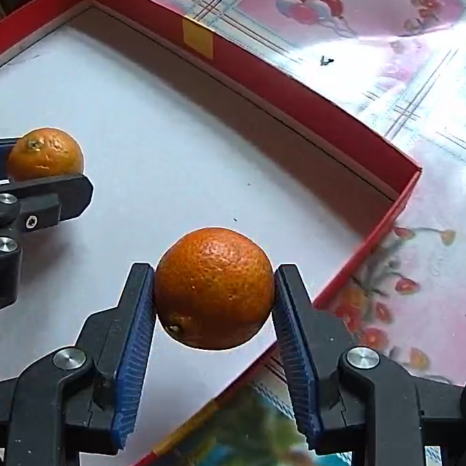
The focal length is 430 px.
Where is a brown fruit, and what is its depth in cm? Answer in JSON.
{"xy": [212, 283], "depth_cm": 10.4}
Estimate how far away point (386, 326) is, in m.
0.148
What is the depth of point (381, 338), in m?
0.146
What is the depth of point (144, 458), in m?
0.107
